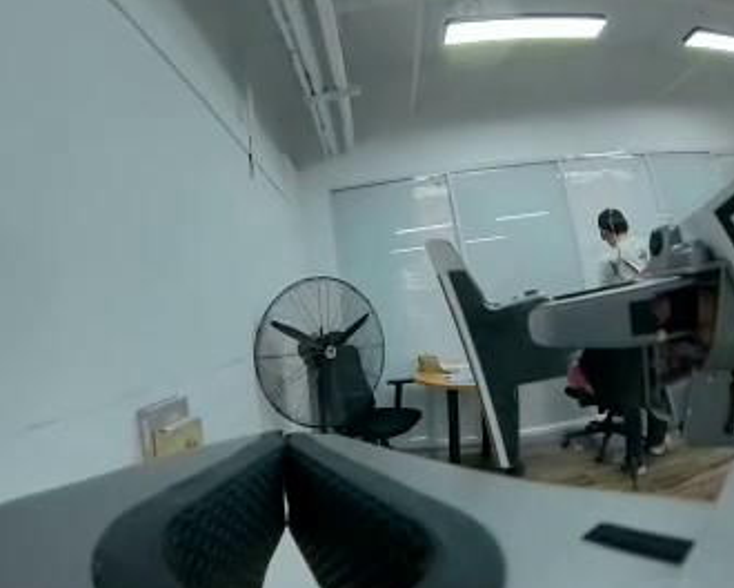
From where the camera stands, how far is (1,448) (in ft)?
1.007

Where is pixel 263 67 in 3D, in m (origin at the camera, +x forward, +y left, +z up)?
(2.261, 0.756, 1.828)

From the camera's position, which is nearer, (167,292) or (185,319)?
(167,292)

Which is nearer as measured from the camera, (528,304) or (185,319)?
(528,304)

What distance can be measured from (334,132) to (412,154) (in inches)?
31.12

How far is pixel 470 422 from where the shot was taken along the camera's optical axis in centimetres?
290.1

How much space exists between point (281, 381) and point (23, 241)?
4.883 ft

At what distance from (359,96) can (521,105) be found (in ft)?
5.340

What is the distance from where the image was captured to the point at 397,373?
119.61 inches

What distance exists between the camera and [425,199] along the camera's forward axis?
3.085 m

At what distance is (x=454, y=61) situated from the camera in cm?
307.3

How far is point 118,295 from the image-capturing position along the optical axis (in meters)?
0.644

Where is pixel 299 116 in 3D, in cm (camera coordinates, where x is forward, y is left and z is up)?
(312.9, 63.7, 182.7)

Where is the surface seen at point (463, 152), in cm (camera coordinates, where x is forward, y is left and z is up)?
(305.2, -95.0, 130.1)

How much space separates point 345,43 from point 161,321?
3.020 metres

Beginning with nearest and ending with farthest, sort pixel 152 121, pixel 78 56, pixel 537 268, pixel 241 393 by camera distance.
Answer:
1. pixel 78 56
2. pixel 152 121
3. pixel 241 393
4. pixel 537 268

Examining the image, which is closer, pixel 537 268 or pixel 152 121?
pixel 152 121

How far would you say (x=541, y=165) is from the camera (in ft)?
9.978

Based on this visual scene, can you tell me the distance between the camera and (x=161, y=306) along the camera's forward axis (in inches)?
31.95

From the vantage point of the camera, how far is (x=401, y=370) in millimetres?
3040

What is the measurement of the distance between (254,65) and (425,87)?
180.2 centimetres

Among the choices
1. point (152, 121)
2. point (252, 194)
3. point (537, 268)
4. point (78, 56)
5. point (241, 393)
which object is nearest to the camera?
point (78, 56)

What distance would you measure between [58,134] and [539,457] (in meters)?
3.299
